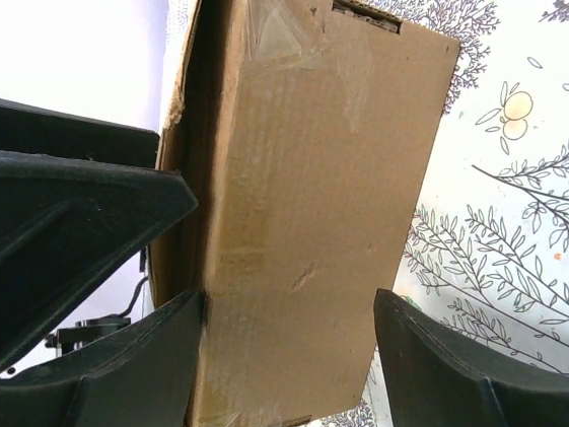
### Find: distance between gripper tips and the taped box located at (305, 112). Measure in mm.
approx. 67 millimetres

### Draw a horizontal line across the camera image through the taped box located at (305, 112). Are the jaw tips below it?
yes

